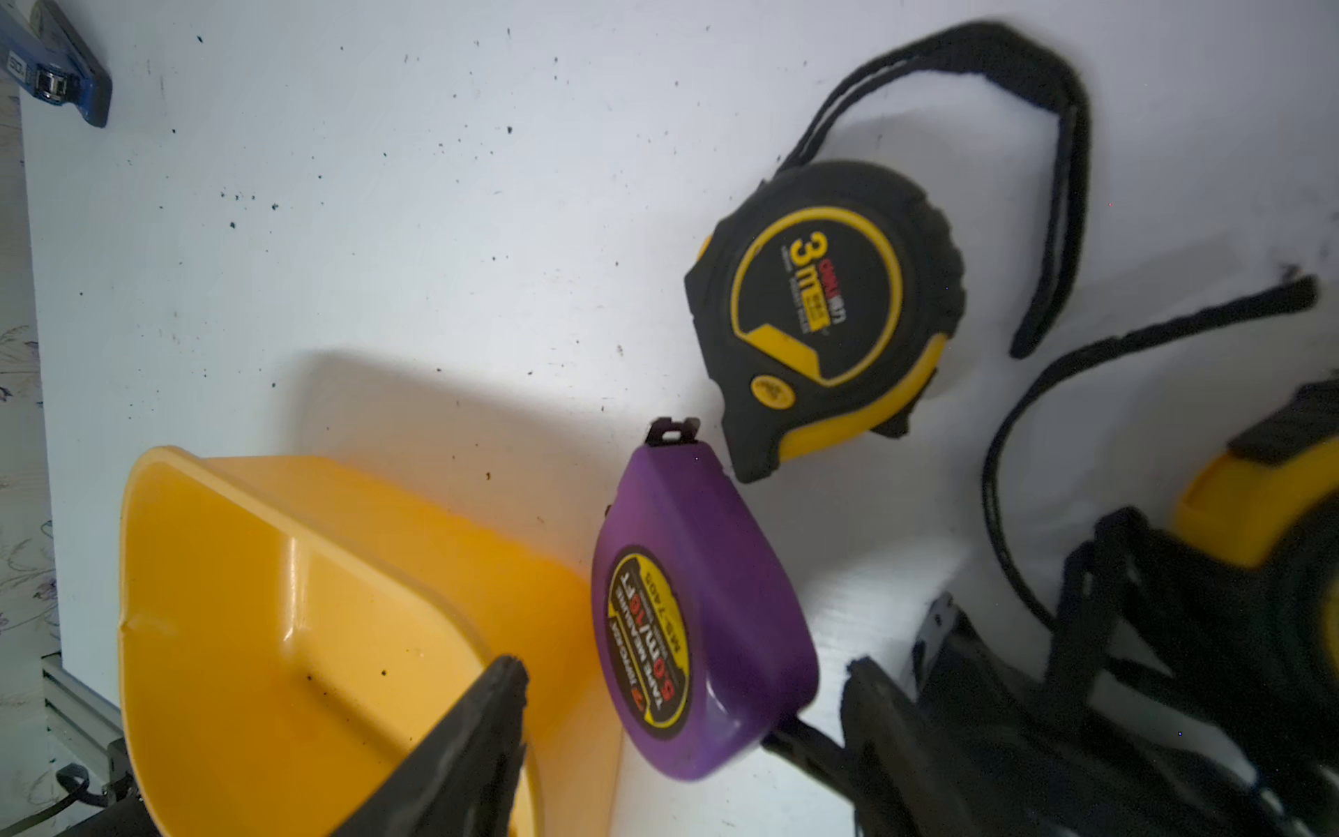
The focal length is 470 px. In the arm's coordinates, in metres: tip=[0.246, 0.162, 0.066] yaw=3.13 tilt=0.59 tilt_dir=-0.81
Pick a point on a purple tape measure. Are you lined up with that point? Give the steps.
Purple tape measure: at (695, 623)
Spot straight below the gripper: (689, 668)
Error right in the picture: about 0.000 m
Error up in the picture: about 0.009 m
Picture right, in the arm's axes = (cos(yaw), sin(yaw)) = (cos(3.13), sin(3.13)) = (-1.000, 0.012)
Picture up, in the arm's axes = (-sin(yaw), cos(yaw)) = (-0.012, -1.000)
Move = error right * picture right + error up * picture up = 0.000 * (-1.000, 0.012) + 0.009 * (-0.012, -1.000) = (0.000, -0.009) m
New position = tip + move = (0.246, 0.162) + (0.000, -0.009) = (0.246, 0.153) m
Length of the move = sqrt(0.000^2 + (-0.009)^2) = 0.009 m
Lined up (within 0.02 m)? 0.009 < 0.02, so yes
